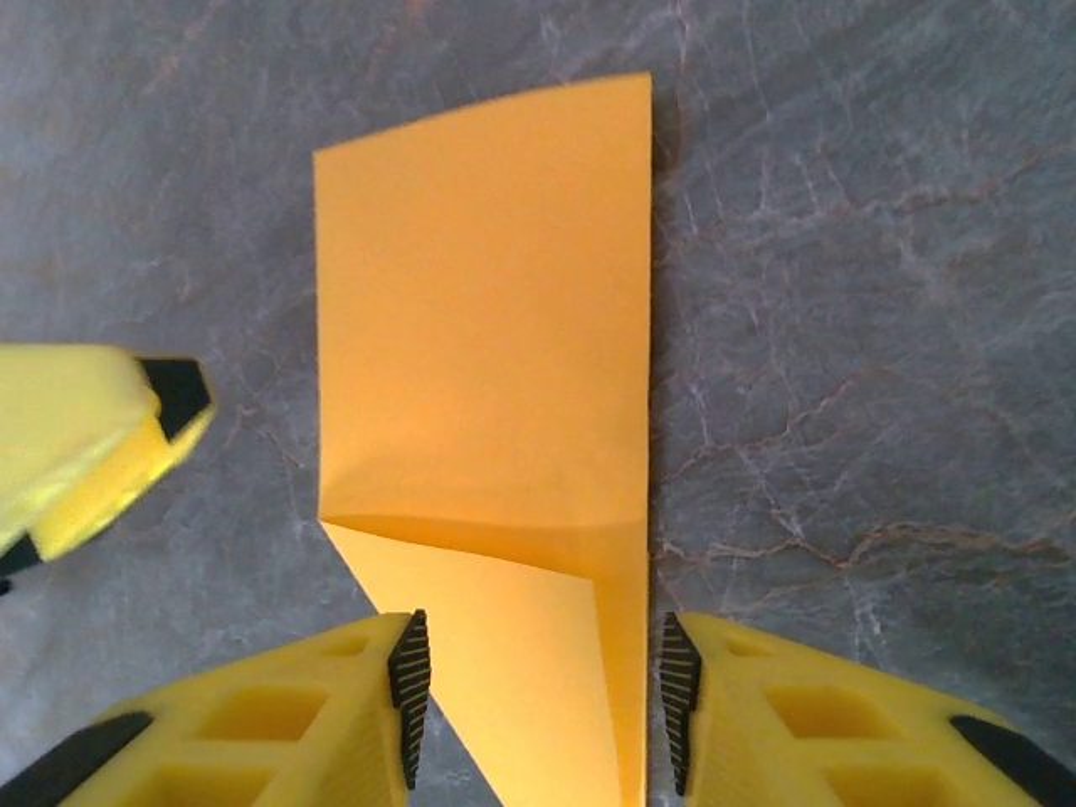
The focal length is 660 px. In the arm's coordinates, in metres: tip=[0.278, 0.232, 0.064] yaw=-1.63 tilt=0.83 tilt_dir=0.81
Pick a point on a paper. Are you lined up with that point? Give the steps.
Paper: at (483, 231)
Going straight down, the gripper lands at: (696, 586)
Error right in the image ≈ -0.041 m
Error up in the image ≈ 0.075 m
Image right, in the arm's axes = (cos(yaw), sin(yaw)) = (cos(-1.63), sin(-1.63)) = (-0.059, -0.998)
Image up, in the arm's axes = (-sin(yaw), cos(yaw)) = (0.998, -0.059)
Move = error right · image right + error up · image up = -0.041 · (-0.059, -0.998) + 0.075 · (0.998, -0.059) = (0.077, 0.036) m
Goal = tip + move = (0.278, 0.232) + (0.077, 0.036) = (0.355, 0.268) m
Distance to move = √(0.077² + 0.036²) = 0.085 m
Lined up (within 0.02 m)? 0.085 ≥ 0.02, so no
